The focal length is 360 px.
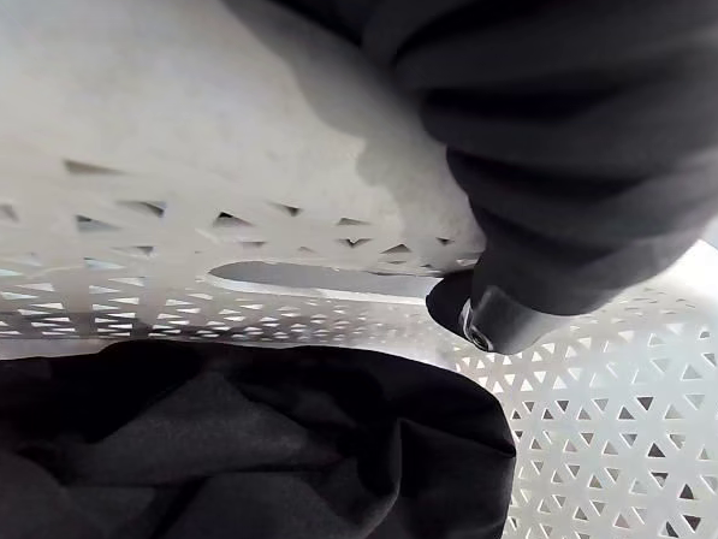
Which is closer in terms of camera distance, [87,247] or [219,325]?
[87,247]

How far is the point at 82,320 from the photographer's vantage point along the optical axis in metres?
0.12

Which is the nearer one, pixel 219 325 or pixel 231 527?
pixel 231 527

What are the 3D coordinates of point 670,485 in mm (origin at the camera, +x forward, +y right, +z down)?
(144, 130, 90)

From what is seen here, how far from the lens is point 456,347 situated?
225 mm

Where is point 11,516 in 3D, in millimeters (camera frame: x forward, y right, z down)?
(79, -77, 55)

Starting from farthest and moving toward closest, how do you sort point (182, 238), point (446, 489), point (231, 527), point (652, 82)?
1. point (446, 489)
2. point (231, 527)
3. point (182, 238)
4. point (652, 82)

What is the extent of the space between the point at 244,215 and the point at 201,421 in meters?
0.08

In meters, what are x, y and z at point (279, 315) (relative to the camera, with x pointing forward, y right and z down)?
(0.143, -0.031, 0.018)

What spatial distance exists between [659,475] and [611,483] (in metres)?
0.02

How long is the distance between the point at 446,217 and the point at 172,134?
4.9cm

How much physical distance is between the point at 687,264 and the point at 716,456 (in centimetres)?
7.8

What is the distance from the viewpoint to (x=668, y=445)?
14.8 cm

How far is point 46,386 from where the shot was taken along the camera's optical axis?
0.12 meters

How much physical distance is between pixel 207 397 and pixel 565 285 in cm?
10.5

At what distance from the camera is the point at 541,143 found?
4.5 cm

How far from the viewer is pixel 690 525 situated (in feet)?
0.44

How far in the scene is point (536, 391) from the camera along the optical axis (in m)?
0.20

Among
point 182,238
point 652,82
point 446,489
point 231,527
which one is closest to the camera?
point 652,82

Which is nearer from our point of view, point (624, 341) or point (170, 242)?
point (170, 242)

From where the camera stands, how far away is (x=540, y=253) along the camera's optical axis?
62mm

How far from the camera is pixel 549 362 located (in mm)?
193

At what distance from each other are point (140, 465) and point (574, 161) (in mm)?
122
